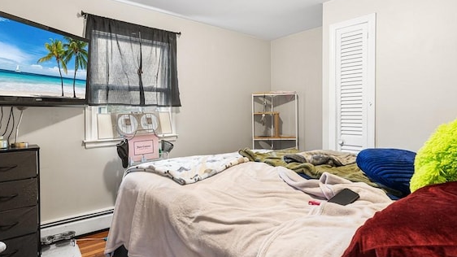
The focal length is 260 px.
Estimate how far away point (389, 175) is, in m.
1.395
